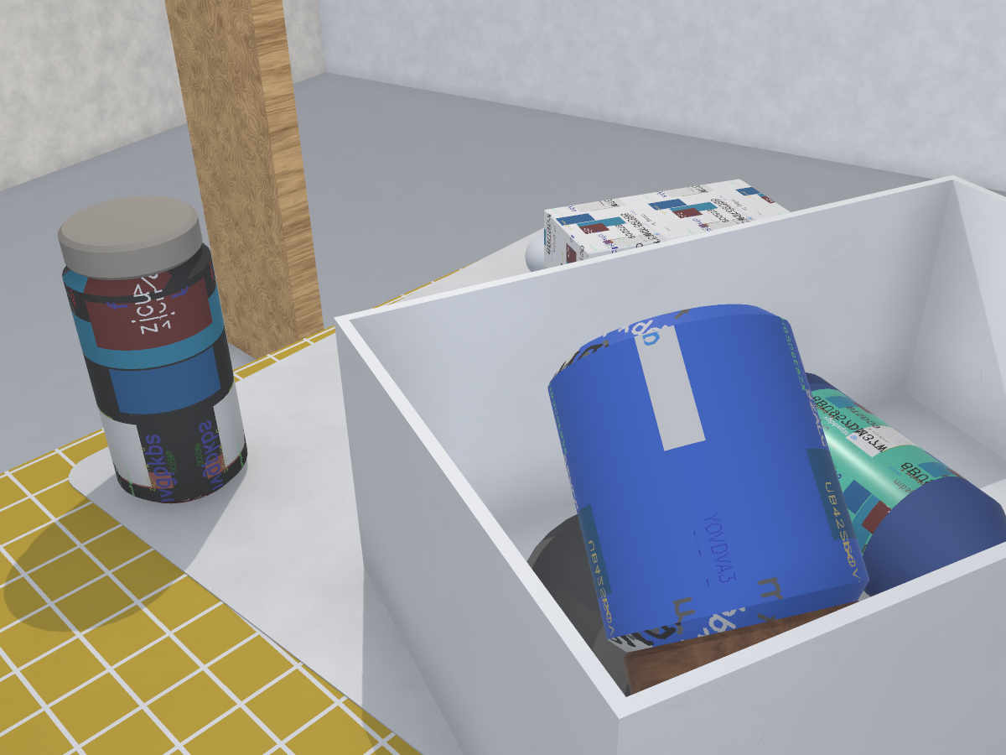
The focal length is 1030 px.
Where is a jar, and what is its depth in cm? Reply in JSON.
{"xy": [154, 346], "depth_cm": 42.5}
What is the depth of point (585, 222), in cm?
55.9
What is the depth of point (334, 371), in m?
0.571
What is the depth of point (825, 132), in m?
3.186
